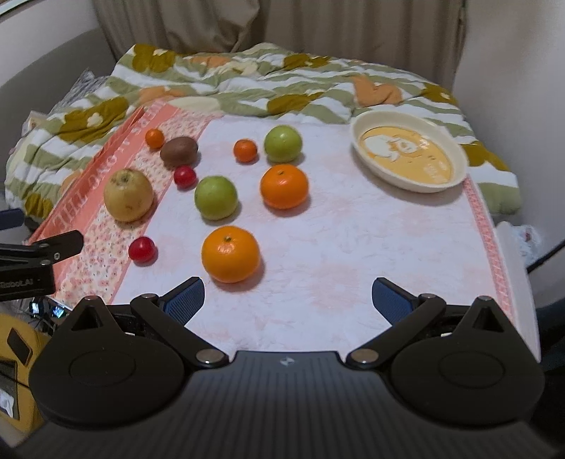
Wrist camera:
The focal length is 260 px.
Prompt: The spot at (162,264) or the spot at (243,209): which one is nearer the camera?
Response: spot at (162,264)

Prompt: distance camera the spot at (412,288)
(in centimeters) Digits only.
Response: 25.7

Prompt: How far is the spot at (451,21) from me, looking through this camera (centimeters)? Digits only.
Response: 88.6

Prompt: Has the spot at (350,255) got more than 13 centimeters of space between it and the camera?
Response: Yes

Prompt: Compute the depth of the spot at (85,106) in camera coordinates. (in centimeters) Digits only.
Response: 81.6

